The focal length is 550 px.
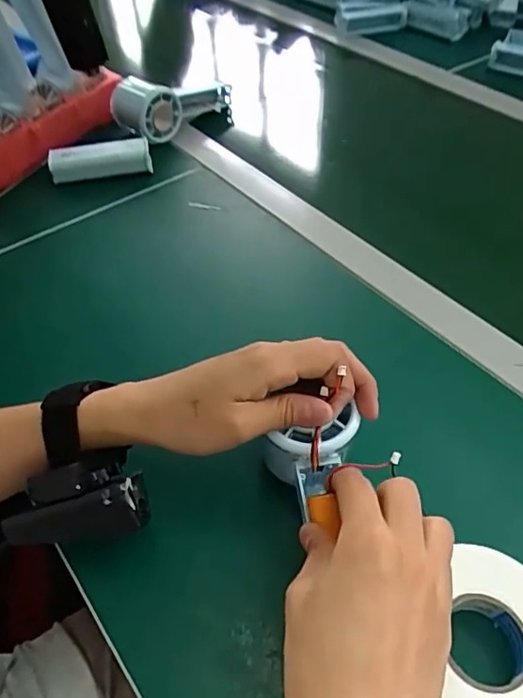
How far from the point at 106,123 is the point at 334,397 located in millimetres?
473

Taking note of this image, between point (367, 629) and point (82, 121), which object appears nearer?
point (367, 629)

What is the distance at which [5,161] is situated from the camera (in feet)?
1.810

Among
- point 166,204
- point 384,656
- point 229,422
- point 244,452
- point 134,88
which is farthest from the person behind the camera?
point 134,88

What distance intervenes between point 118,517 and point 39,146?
1.458 ft

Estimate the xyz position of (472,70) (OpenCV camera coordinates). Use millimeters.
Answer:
(291, -385, 759)

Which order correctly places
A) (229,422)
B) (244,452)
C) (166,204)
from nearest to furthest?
(229,422) < (244,452) < (166,204)

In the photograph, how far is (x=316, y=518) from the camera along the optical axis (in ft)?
0.915

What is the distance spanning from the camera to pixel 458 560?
0.291 metres

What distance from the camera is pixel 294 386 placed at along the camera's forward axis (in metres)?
0.292

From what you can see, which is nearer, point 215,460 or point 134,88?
point 215,460

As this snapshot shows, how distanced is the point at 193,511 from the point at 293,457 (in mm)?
83

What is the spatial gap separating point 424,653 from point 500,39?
0.844 metres

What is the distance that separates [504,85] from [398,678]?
2.373ft

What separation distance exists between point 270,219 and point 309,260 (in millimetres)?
62

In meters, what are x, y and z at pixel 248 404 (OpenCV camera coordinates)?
(-0.006, 0.028, 0.279)

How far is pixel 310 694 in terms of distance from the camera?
0.643ft

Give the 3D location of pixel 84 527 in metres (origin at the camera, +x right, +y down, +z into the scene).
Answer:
(-0.093, 0.093, 0.288)

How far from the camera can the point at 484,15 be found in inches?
34.60

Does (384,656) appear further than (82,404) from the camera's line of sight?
No

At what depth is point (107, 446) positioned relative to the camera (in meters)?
0.299

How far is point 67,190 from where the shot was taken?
56.9 cm

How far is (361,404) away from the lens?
0.307 meters
